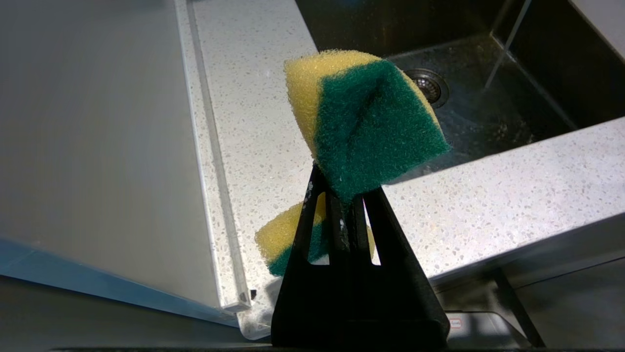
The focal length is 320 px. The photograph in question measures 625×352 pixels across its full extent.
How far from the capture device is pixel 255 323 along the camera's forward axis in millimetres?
273

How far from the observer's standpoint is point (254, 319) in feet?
0.898

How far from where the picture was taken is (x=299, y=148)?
0.360 meters
